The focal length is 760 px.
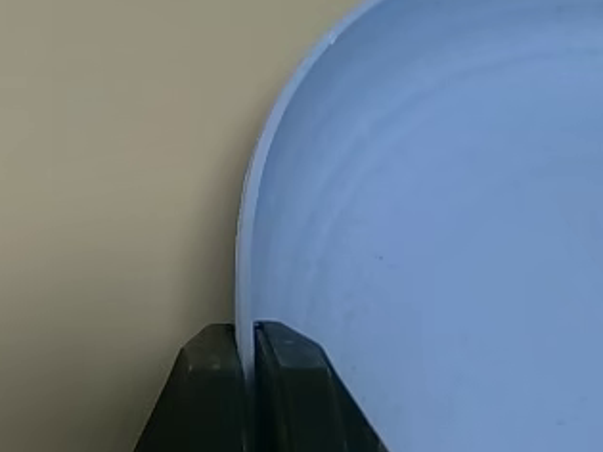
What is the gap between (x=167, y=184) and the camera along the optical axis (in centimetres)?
15.4

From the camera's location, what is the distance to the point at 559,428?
13.7cm

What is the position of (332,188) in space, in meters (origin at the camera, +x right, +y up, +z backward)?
(0.005, 0.007, -0.150)

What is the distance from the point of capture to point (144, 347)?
0.449 ft

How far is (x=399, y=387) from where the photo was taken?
0.440ft

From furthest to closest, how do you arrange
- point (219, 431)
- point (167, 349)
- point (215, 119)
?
point (215, 119)
point (167, 349)
point (219, 431)

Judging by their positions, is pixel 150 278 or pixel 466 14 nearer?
pixel 150 278

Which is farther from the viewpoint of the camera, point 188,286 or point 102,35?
point 102,35

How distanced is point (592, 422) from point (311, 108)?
0.076 meters

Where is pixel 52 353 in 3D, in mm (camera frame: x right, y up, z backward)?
(-46, -23, -133)

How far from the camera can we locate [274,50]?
17.5 centimetres

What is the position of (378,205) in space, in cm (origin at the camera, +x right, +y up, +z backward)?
(1.4, 0.4, -15.1)

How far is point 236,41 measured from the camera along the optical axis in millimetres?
175

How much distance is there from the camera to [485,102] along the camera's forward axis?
167 millimetres

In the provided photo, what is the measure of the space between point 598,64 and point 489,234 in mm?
50

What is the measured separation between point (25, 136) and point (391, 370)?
3.47 inches

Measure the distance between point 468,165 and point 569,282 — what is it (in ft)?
0.099

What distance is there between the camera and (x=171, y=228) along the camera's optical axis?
149mm

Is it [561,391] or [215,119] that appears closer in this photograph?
[561,391]

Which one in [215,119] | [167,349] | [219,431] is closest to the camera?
[219,431]

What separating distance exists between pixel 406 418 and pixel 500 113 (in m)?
0.070

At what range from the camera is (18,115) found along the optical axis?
0.515 feet
